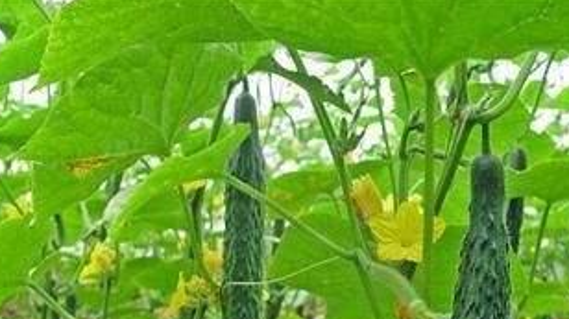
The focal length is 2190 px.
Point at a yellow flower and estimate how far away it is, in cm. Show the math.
Location: (403, 233)
Opposite edges: (377, 244), (440, 218)
Span in pixels = √((440 - 377)² + (244 - 218)²) = 68 px
Real span ≈ 5.3 cm
Distance = focal length × real span / span in pixels = 2190 × 5.3 / 68 = 170.7 cm
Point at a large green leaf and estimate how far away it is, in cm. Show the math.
Location: (133, 104)
Opposite edges: (24, 155), (237, 56)
Span in pixels = √((237 - 24)² + (155 - 56)²) = 235 px
Real span ≈ 18.0 cm
Distance = focal length × real span / span in pixels = 2190 × 18.0 / 235 = 167.7 cm
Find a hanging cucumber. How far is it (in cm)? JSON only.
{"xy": [242, 271], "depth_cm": 180.6}
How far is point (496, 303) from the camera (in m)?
1.567
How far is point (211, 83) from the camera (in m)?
1.715
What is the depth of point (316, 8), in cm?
143.1
